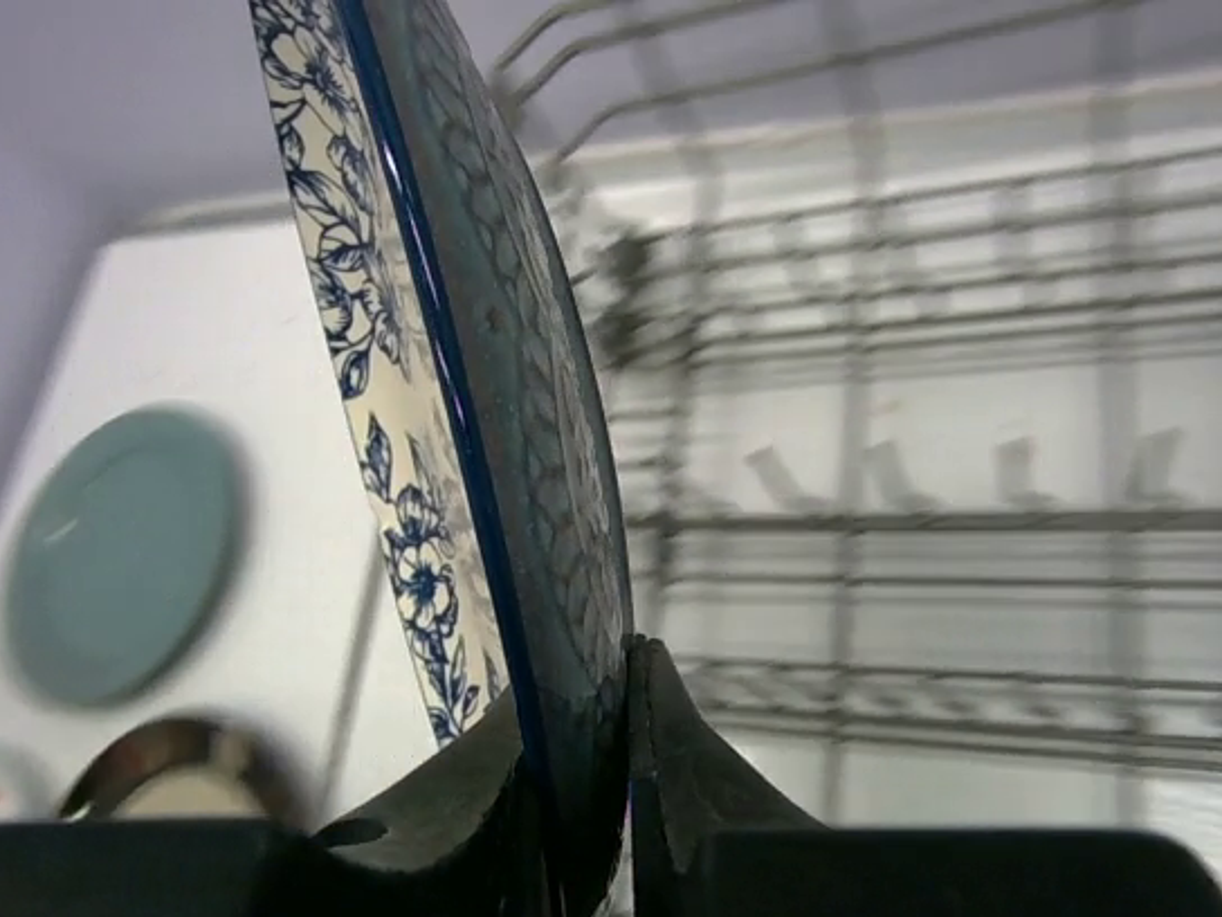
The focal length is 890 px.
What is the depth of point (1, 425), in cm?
73.8
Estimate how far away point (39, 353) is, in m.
0.760
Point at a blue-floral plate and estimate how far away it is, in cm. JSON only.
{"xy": [472, 383], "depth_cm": 8.8}
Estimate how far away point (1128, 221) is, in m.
0.417
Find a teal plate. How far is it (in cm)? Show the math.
Position in the image: (117, 554)
Edge pixels: (46, 696), (202, 415)
Size in the image = sqrt((202 - 46)^2 + (696 - 415)^2) = 321 px
Real size: about 22.1 cm
Depth = focal length * real size / size in the image = 890 * 22.1 / 321 = 61.3 cm
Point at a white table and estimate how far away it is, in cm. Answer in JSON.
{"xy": [270, 315], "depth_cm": 65.4}
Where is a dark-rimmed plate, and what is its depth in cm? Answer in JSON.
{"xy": [180, 776], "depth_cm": 52.7}
